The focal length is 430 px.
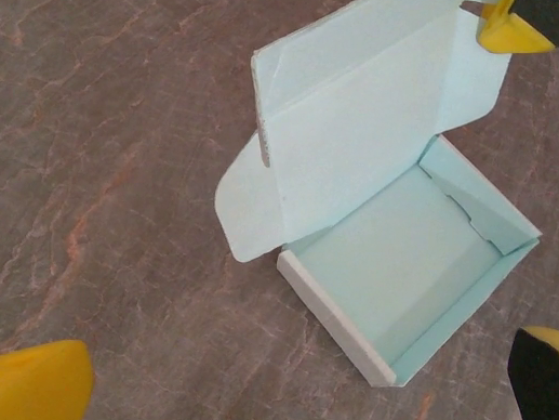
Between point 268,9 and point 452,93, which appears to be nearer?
point 452,93

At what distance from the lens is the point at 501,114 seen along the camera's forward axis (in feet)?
1.236

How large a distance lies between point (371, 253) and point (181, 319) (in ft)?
0.464

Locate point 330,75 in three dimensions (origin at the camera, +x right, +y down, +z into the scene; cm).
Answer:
(2.3, -6.2, 19.2)

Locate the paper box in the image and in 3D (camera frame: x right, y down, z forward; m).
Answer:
(385, 267), at (0.078, 0.042, 0.310)

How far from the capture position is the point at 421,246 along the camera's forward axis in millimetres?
319

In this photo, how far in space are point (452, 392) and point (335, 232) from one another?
0.133 metres

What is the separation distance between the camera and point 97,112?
0.340 meters

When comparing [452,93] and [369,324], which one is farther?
[369,324]

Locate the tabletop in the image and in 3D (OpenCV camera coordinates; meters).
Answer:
(115, 148), at (-0.126, -0.047, 0.329)

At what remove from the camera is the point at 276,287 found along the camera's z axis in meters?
0.300

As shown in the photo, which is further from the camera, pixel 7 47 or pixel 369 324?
pixel 7 47

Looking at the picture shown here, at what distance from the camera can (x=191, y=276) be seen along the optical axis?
0.298 metres

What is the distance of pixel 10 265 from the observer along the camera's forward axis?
290mm

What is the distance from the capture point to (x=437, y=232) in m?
0.324

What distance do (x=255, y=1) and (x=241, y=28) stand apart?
3.8 centimetres

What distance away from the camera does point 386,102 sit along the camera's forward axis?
0.237 metres

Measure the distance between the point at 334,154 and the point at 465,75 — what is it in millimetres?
100

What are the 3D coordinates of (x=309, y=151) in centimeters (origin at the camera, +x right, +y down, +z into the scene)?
(1.6, -3.1, 22.2)
